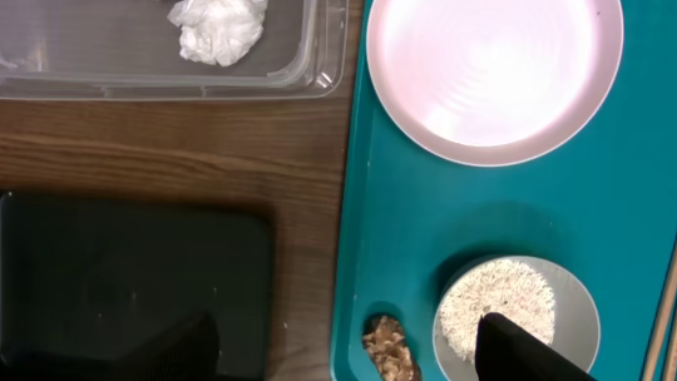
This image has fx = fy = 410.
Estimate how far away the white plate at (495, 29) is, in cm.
30.5
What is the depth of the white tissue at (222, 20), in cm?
31.9
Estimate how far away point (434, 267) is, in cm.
34.3
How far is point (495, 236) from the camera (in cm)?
33.7
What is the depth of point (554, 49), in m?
0.315
